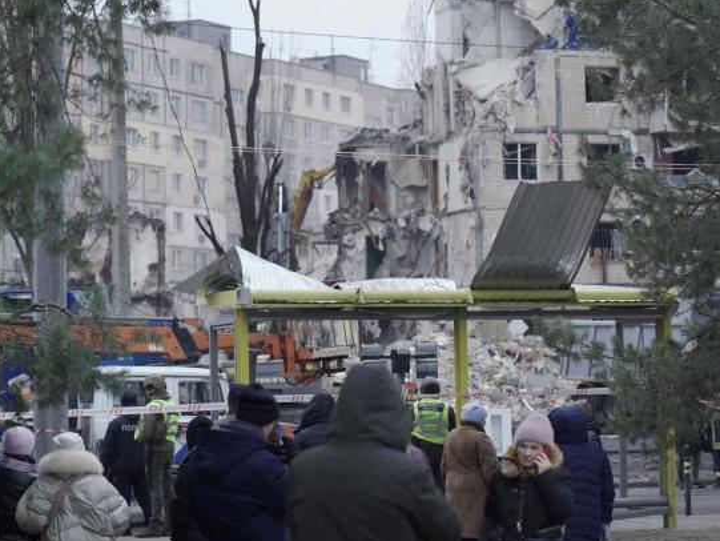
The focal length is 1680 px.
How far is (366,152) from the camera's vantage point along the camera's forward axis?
248 feet

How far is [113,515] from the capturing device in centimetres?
1091

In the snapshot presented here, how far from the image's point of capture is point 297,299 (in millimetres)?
18359

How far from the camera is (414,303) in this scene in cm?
1919

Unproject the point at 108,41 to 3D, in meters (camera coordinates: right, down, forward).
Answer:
(-1.77, -1.60, 11.78)

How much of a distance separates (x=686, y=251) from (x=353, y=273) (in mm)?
60053

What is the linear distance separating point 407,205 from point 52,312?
6552cm

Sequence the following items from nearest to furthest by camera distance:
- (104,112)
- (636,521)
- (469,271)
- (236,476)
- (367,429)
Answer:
(367,429)
(236,476)
(104,112)
(636,521)
(469,271)

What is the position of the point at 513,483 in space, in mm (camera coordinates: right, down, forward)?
(898, 1244, 9886)

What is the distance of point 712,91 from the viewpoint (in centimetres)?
1481

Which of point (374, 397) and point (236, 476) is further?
point (236, 476)

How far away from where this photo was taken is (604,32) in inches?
622

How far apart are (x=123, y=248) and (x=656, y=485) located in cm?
1055

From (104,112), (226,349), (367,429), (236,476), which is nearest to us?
(367,429)

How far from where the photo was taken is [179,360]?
1394 inches

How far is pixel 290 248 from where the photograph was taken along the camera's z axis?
195ft

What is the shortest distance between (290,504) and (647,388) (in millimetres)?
8853

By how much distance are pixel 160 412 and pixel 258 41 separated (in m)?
22.0

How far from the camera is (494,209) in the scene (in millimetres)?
67470

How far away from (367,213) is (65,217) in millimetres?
65472

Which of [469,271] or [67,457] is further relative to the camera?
[469,271]

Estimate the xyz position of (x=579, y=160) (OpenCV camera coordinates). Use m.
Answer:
(2.24, -1.12, 17.09)

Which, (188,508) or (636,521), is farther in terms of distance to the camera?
(636,521)
